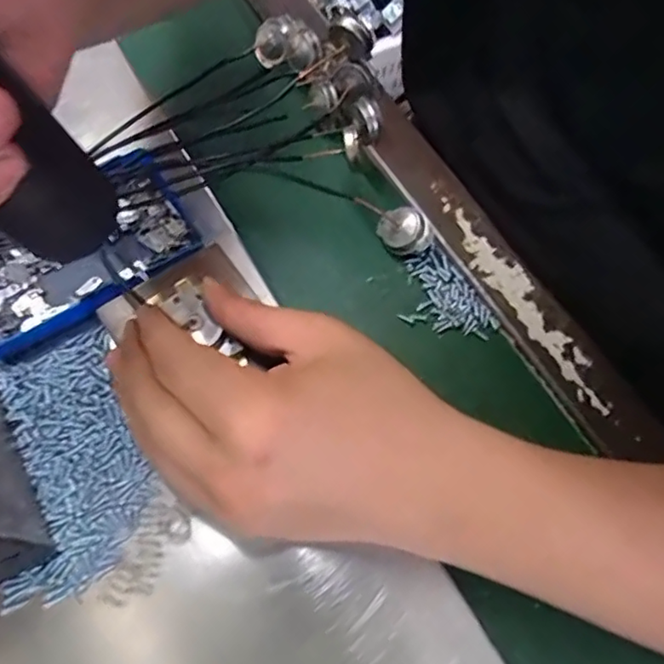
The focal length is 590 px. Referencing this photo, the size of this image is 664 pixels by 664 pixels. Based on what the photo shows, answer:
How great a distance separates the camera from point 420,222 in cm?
32.5

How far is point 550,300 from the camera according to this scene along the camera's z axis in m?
0.325

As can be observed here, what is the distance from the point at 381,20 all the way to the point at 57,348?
983mm

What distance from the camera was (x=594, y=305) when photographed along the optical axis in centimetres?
35.5

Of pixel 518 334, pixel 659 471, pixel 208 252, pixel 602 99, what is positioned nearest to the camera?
pixel 659 471

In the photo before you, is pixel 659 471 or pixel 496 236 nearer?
pixel 659 471

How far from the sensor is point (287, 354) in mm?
233

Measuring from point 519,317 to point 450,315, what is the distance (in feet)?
0.127

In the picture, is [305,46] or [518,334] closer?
[518,334]

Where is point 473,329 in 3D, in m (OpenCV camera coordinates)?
(0.077, -0.002, 0.318)

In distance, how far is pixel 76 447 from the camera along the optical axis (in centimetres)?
25.8

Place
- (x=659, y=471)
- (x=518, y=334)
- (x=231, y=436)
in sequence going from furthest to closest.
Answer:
(x=518, y=334), (x=659, y=471), (x=231, y=436)

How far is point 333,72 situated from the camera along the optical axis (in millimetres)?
348

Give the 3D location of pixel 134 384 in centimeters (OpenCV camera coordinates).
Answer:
(-7.4, 1.9, 21.8)

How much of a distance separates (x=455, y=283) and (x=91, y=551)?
0.732ft

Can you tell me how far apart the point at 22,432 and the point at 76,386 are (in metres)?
0.029

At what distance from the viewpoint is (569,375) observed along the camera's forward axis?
0.307m

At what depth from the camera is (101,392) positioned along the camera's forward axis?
0.270 metres

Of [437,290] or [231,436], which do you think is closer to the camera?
[231,436]

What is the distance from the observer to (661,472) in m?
0.241

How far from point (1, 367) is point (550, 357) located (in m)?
0.274

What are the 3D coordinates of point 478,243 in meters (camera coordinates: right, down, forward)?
(0.085, -0.051, 0.339)

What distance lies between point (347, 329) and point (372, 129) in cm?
14.8
